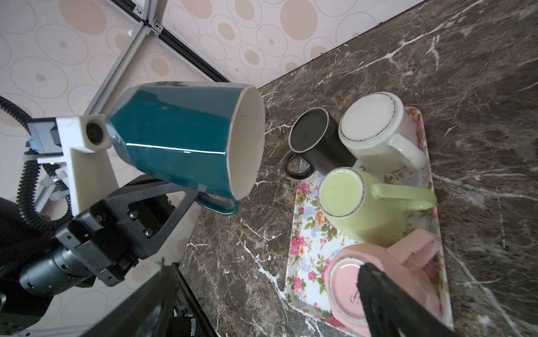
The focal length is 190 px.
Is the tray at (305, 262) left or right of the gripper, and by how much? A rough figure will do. Right 6 centimetres
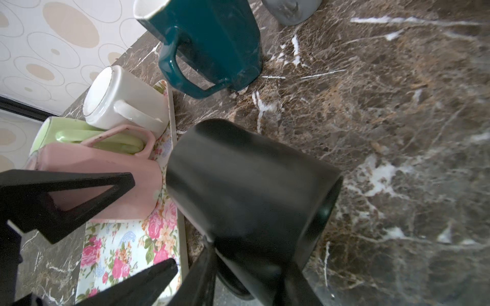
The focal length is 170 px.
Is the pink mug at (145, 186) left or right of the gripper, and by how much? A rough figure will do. Left 12 centimetres
